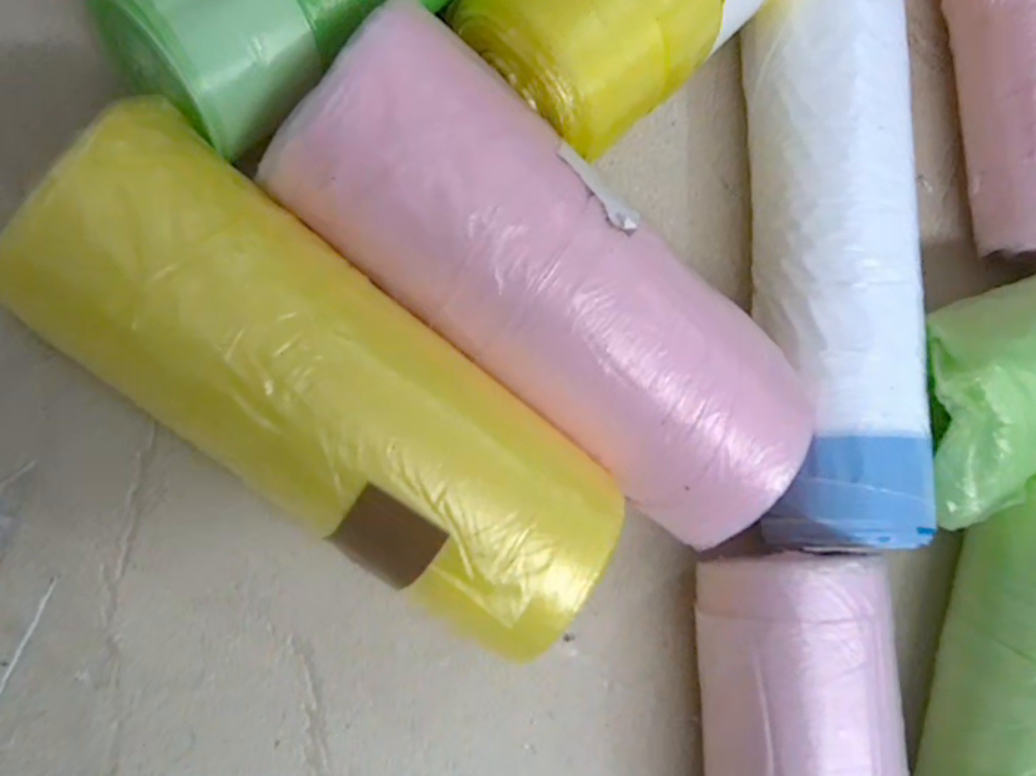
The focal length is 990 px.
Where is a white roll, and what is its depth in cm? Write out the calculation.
Location: (825, 43)
Endpoints: (753, 265), (919, 258)
Size in the image = sqrt((919 - 753)^2 + (265 - 258)^2) = 166 px
True size ≈ 4.3 cm
Distance = focal length * true size / size in the image = 990 * 4.3 / 166 = 25.6 cm
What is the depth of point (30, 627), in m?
0.195
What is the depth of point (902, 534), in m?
0.243
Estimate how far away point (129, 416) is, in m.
0.209
